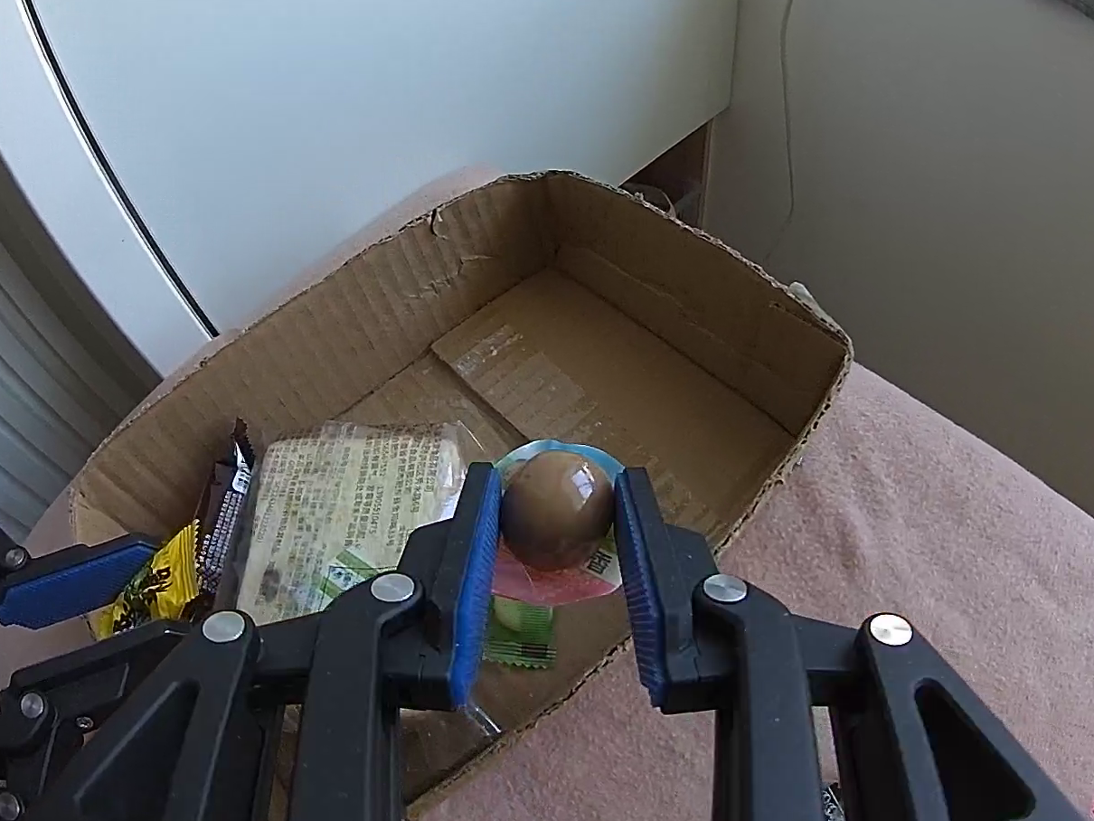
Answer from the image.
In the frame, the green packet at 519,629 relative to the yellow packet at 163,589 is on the right.
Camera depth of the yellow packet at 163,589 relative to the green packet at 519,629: closer.
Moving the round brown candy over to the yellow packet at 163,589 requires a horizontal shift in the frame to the left.
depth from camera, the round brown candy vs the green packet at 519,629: closer
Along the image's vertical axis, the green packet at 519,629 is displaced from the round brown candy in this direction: down.
